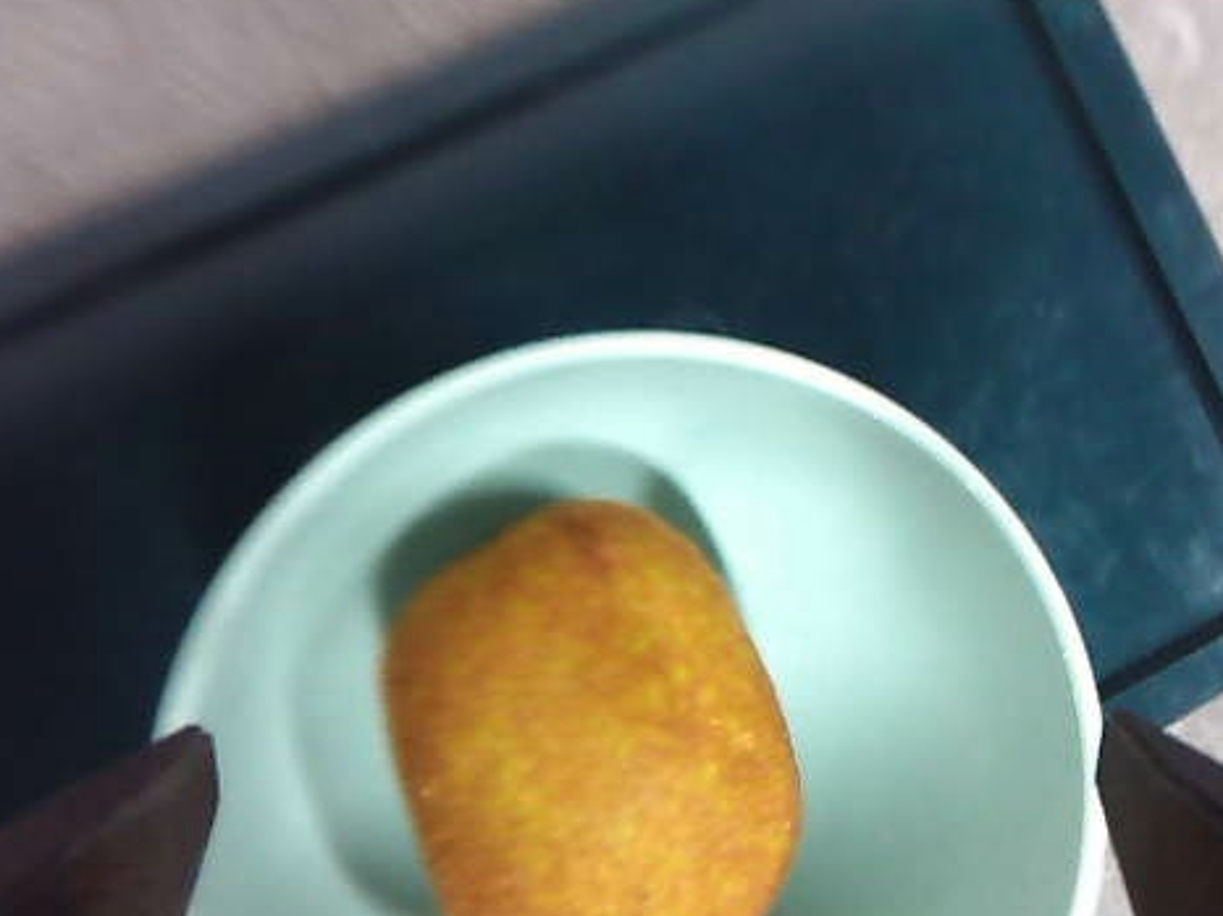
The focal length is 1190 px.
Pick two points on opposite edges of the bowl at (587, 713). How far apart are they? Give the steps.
True size ≈ 12.7 cm
Opposite edges: (158, 713), (1098, 713)
Size in the image = 1098 - 158 = 940 px
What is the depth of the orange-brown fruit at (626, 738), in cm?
17.6
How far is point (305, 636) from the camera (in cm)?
18.3
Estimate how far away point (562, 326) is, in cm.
21.4
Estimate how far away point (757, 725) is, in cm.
17.8
